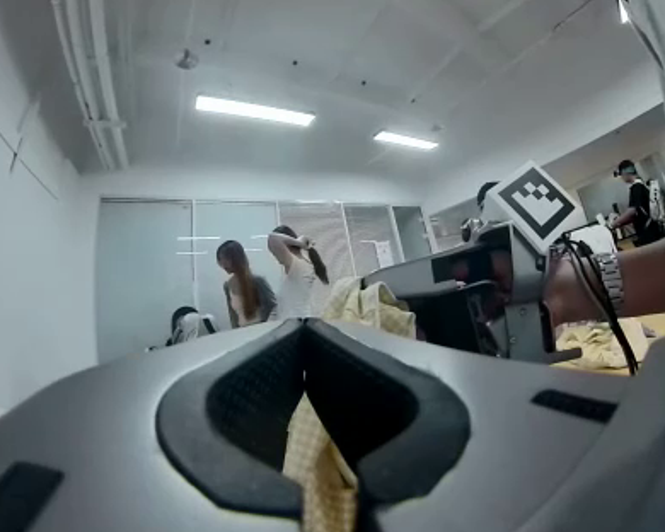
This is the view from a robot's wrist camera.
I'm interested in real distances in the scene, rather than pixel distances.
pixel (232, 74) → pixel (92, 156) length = 1.99m
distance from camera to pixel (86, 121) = 1.36m
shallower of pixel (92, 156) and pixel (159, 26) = Pixel (159, 26)
